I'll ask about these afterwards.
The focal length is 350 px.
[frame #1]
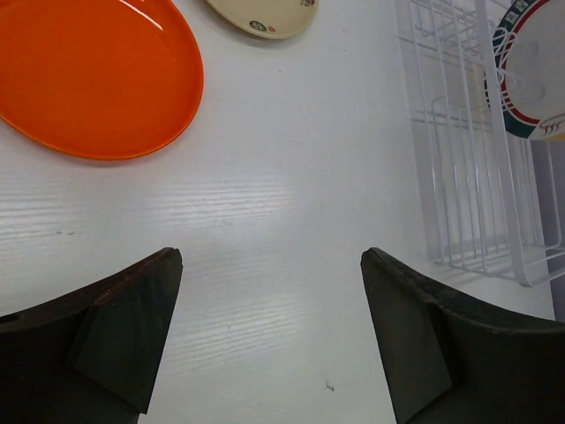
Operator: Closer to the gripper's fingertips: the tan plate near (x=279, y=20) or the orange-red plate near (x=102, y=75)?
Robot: the orange-red plate
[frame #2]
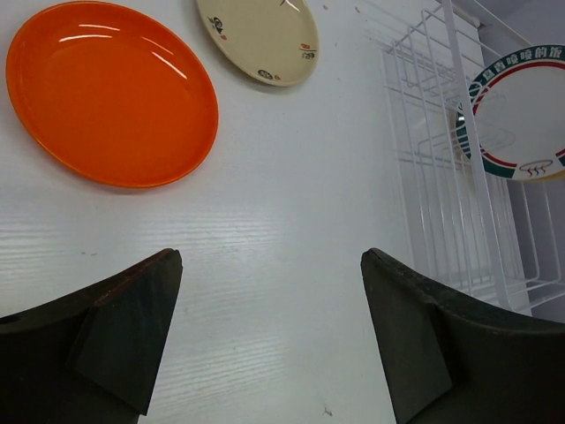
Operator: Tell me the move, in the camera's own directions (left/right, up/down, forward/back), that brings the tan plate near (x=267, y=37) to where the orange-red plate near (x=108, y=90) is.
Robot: left 11.9 centimeters, down 9.8 centimeters and back 10.9 centimeters
